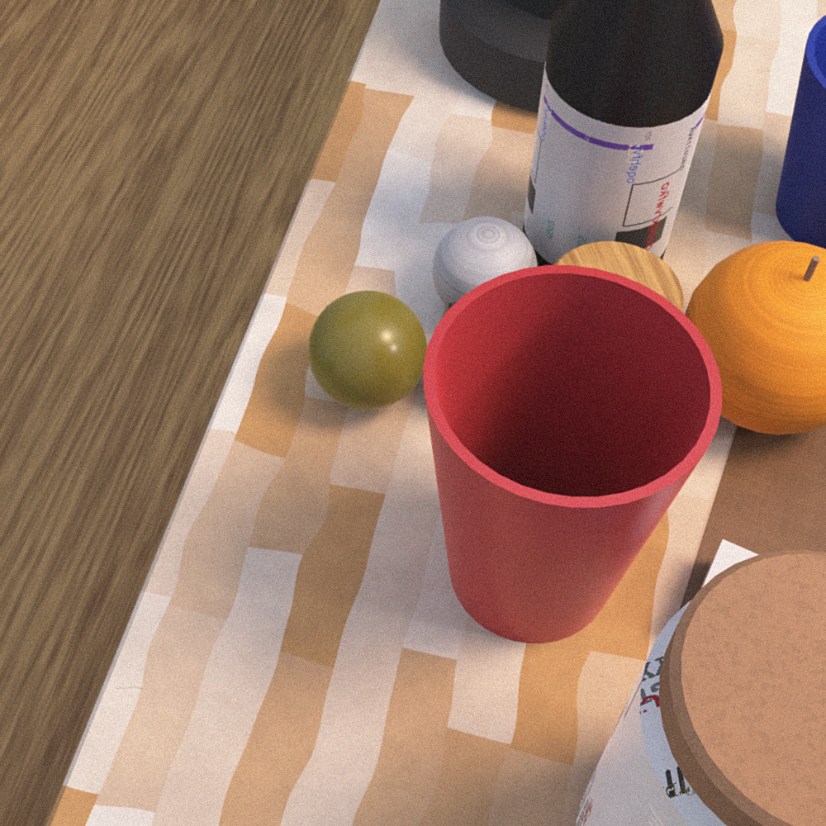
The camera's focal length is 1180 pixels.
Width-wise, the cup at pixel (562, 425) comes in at 7.5cm.
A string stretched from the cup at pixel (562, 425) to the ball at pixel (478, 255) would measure 8.3cm.
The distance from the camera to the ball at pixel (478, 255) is 42.8cm.
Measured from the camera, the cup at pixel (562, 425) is 37.8cm away.
